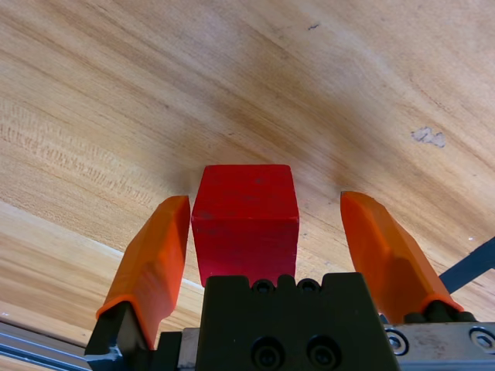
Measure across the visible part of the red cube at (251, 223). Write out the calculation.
Real size ≈ 3.8 cm
Edges: (192, 226), (298, 221)
Size in the image = sqrt((298 - 192)^2 + (226 - 221)^2) = 106 px
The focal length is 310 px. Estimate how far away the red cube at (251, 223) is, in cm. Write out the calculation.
Depth = focal length * real size / size in the image = 310 * 3.8 / 106 = 11.1 cm
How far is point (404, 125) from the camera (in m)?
0.131
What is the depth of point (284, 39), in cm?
11.4
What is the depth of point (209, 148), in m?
0.140
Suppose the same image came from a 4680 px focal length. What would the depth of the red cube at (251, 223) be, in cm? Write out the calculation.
Depth = focal length * real size / size in the image = 4680 * 3.8 / 106 = 167.8 cm
